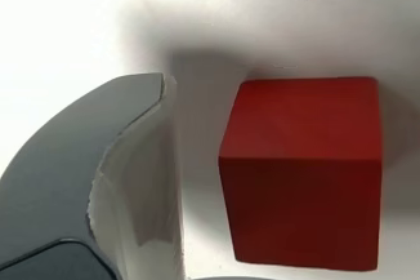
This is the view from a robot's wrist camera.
Q: How long is the red cube at [302, 170] please in centimeters?
A: 5.4 cm
Q: Teleop here, how wide is the red cube at [302, 170] so I can set the jaws in centimeters?
A: 3.7 cm
Q: What's the depth to the red cube at [302, 170] in centimeters?
A: 11.9 cm
